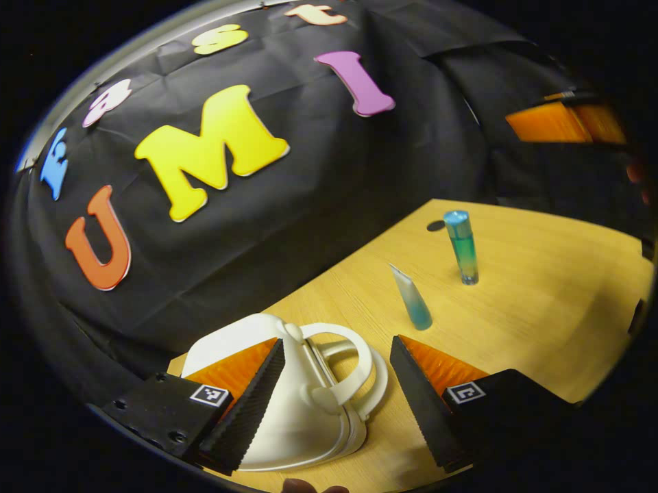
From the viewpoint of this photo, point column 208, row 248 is 463 mm away.
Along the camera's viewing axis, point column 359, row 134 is 490 mm out.
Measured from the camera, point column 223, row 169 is 426 mm away.
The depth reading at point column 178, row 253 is 443 mm.
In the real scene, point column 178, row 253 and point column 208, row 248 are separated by 87 mm, point to point.
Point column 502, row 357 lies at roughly 154 mm from the camera.
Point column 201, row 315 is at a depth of 496 mm.
